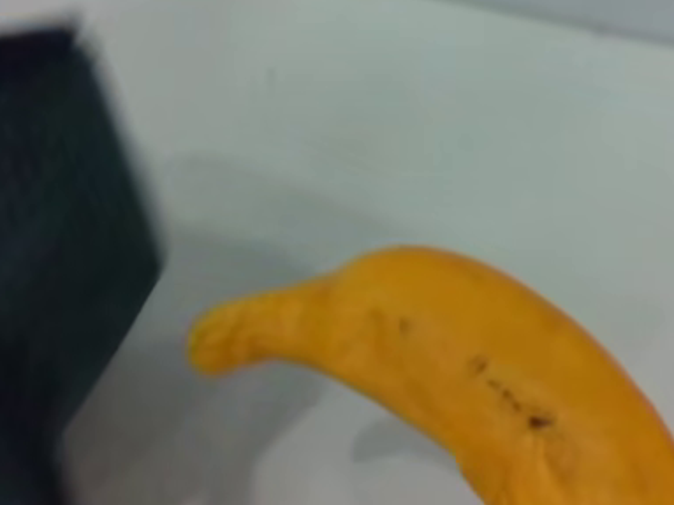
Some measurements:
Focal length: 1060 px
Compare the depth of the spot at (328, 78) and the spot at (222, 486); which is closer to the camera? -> It's the spot at (222, 486).
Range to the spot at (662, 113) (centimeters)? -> Roughly 40.6 centimeters.
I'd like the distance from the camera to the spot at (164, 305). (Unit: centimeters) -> Close to 40.2 centimeters.
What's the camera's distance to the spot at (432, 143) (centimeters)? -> Roughly 42.8 centimeters.
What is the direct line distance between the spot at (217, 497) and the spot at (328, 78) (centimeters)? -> The distance is about 20.4 centimeters.
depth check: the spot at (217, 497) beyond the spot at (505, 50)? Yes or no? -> No.
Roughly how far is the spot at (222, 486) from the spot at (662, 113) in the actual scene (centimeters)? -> ~21.6 centimeters
